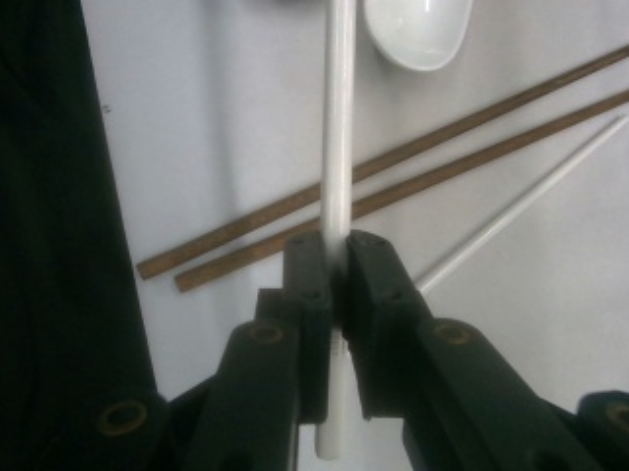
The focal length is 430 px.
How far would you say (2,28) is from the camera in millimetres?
178

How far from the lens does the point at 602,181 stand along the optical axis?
0.669 ft

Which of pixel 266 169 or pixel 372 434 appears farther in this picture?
pixel 372 434

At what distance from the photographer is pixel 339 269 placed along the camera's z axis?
0.090m

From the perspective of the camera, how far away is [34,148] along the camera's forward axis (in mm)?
179

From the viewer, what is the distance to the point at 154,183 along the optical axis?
6.28 inches

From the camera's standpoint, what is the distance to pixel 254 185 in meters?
0.168

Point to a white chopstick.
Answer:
(337, 126)

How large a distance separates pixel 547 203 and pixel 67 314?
0.218 m

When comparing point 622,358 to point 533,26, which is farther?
point 622,358

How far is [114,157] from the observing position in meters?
0.156

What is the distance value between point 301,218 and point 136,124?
72mm

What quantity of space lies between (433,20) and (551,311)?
14.0 centimetres

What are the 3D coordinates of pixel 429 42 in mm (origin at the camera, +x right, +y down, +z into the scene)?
(43, -73, 163)

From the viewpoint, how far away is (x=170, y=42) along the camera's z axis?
0.157 meters

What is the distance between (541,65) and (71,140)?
8.18 inches

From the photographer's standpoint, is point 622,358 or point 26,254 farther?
point 622,358

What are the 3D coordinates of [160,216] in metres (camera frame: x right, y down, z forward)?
(-0.059, -0.007, 0.161)
